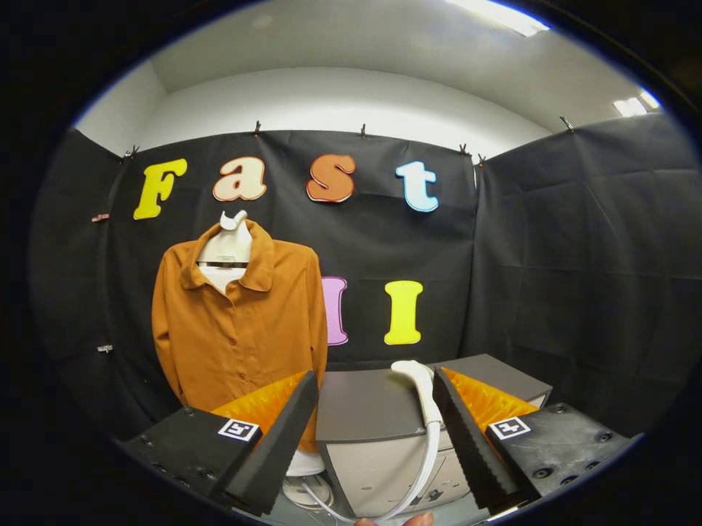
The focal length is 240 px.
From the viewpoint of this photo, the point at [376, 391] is 489 millimeters away.
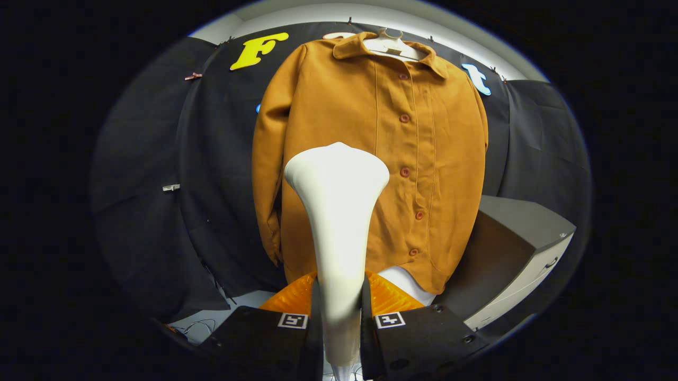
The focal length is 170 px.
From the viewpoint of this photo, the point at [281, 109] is 227 millimeters away.
